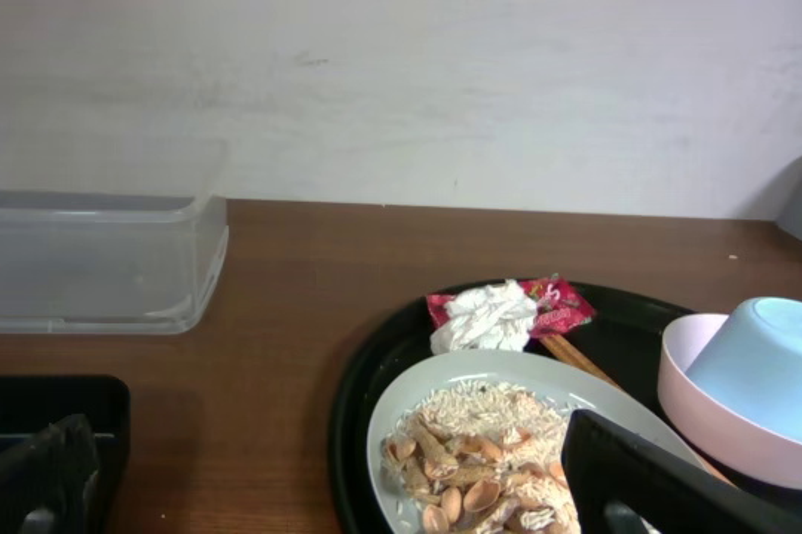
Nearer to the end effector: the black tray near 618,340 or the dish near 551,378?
Closer one's the dish.
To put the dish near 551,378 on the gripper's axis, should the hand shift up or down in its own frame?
In the gripper's frame, pointing straight at the dish near 551,378 requires the gripper to move down.
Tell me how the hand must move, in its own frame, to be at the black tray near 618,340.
You'd move 23.2 centimetres right, 15.2 centimetres down and 25.4 centimetres forward.
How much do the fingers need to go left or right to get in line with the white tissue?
Best guess: 12.1 centimetres right.
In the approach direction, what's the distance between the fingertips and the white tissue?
24.5 centimetres more.
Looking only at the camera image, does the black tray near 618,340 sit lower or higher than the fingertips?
The black tray near 618,340 is higher in the camera image.
